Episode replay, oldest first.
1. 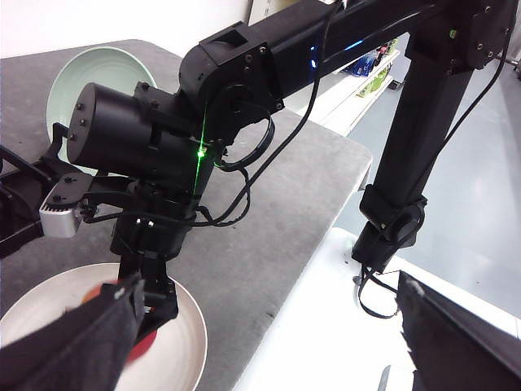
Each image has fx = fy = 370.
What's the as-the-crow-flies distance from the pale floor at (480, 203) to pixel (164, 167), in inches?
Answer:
110.7
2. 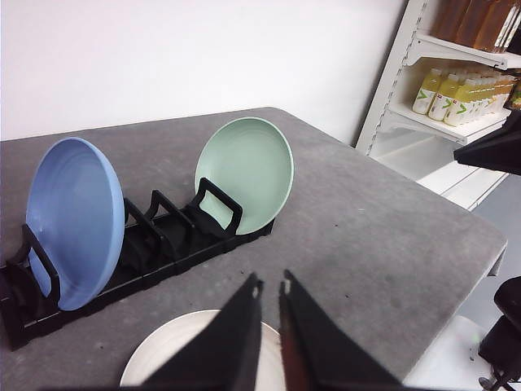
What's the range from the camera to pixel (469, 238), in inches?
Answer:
32.0
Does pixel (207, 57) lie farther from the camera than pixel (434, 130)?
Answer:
no
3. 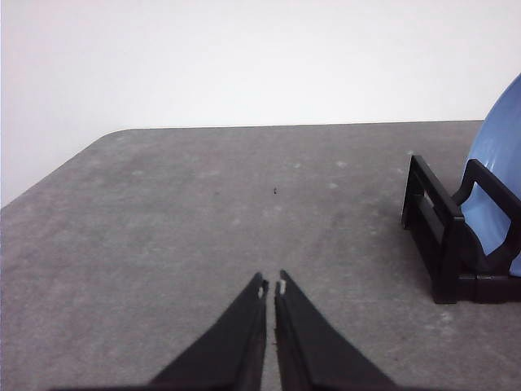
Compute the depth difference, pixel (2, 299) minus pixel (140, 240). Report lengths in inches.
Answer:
-2.9
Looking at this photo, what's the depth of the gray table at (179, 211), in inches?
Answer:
17.5
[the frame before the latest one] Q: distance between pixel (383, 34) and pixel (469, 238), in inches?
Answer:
40.4
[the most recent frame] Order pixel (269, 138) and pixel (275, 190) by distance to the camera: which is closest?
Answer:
pixel (275, 190)
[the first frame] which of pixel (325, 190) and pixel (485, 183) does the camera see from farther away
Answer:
pixel (485, 183)
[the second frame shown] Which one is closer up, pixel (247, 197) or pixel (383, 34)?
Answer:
pixel (247, 197)
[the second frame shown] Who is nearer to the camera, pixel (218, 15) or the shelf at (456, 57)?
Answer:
pixel (218, 15)
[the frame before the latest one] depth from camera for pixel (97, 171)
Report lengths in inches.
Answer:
17.1
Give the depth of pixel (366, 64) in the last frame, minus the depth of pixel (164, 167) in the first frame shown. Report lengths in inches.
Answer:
14.9
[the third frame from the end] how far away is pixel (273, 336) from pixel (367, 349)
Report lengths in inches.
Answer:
5.0
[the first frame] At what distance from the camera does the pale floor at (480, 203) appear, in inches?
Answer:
103.3
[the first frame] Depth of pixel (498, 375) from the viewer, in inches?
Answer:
2.9
